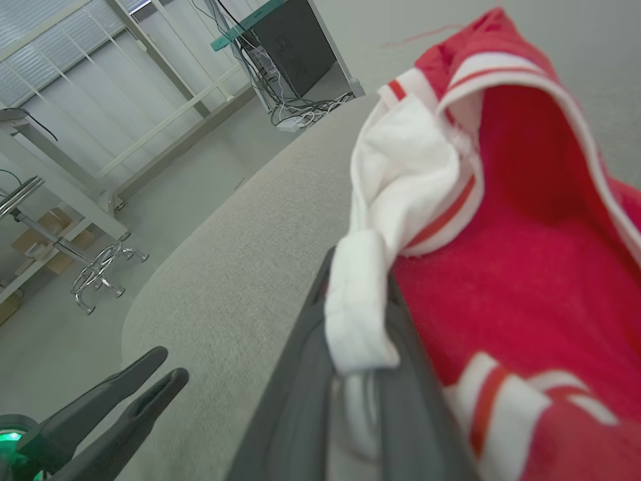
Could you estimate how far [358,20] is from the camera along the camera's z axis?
0.785 metres

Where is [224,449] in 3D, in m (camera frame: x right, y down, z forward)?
(-0.058, 0.126, 0.203)

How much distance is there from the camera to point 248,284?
11.94 inches

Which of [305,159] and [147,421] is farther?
[305,159]

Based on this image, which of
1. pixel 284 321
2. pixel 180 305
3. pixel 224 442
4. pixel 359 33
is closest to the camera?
pixel 224 442

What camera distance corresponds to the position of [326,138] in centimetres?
46.9

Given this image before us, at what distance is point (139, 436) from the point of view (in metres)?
0.175

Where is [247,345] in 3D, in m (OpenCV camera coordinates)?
(-0.054, 0.077, 0.249)

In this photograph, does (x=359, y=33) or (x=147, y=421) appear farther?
(x=359, y=33)

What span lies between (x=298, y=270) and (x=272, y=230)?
0.089 meters

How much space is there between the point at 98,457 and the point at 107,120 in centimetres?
328.6

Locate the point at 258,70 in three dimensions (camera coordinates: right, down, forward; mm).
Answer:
(-338, -923, 1797)

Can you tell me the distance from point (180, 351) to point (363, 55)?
84.6 cm

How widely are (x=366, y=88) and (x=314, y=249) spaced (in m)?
0.826

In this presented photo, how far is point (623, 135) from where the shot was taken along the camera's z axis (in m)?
0.195

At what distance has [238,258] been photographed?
1.131 ft

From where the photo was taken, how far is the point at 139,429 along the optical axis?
175 mm

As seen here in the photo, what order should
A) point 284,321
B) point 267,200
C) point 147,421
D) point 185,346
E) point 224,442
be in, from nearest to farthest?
1. point 147,421
2. point 224,442
3. point 284,321
4. point 185,346
5. point 267,200

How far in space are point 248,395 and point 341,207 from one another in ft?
0.560

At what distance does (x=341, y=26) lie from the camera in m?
0.846

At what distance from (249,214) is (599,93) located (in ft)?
1.224

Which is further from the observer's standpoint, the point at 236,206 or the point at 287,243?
the point at 236,206

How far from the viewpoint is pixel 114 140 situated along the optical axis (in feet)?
9.506
